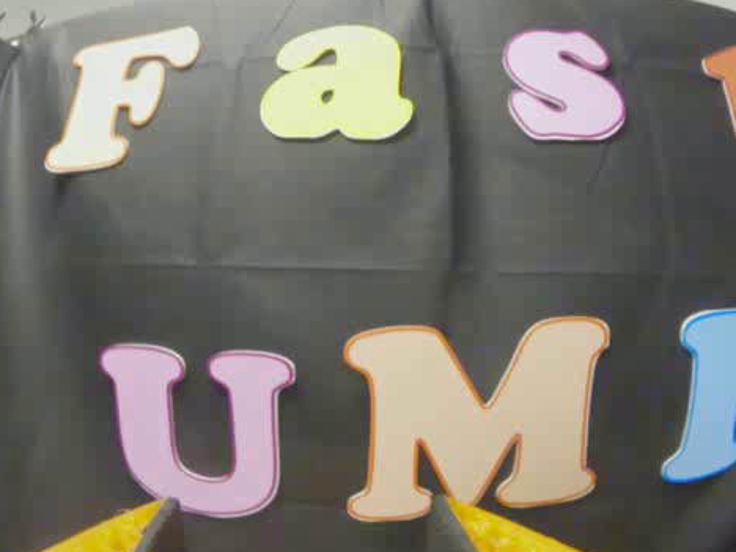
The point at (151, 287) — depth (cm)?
71.4
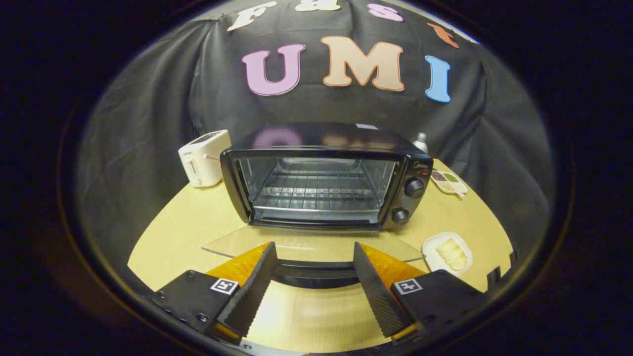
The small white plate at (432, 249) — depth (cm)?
25.9
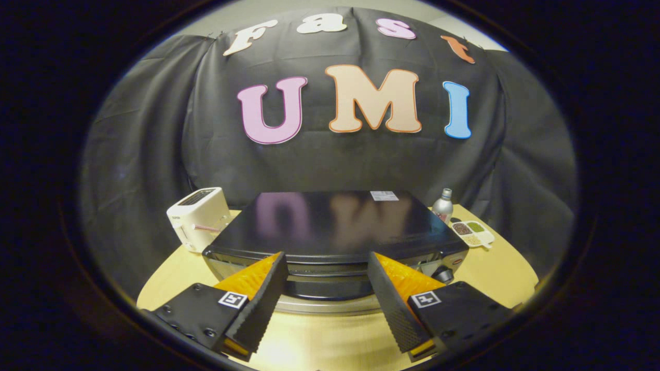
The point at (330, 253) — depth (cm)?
15.9
